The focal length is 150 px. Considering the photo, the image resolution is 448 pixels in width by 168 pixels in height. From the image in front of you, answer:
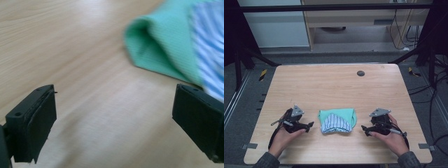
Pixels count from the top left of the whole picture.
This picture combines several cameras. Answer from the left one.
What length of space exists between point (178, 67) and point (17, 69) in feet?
0.506

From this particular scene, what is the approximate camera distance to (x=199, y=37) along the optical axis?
16.1 cm

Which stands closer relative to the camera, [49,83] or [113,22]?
[49,83]

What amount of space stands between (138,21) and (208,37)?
0.254 feet

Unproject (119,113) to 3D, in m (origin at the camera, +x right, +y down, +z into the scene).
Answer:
(0.006, 0.025, 0.129)

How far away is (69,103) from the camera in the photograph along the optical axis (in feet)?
0.428

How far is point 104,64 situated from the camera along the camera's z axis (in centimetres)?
15.0

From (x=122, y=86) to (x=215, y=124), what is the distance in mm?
80

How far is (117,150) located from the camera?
4.57 inches

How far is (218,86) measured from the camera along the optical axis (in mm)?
142

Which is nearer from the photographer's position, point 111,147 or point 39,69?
point 111,147

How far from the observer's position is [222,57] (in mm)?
157

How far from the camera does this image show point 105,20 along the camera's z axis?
0.178 metres

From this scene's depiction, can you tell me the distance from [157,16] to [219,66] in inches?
2.97

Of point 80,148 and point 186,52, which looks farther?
point 186,52

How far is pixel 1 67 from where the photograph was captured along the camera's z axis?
14.3cm

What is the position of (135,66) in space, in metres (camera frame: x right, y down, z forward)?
(0.022, -0.017, 0.151)
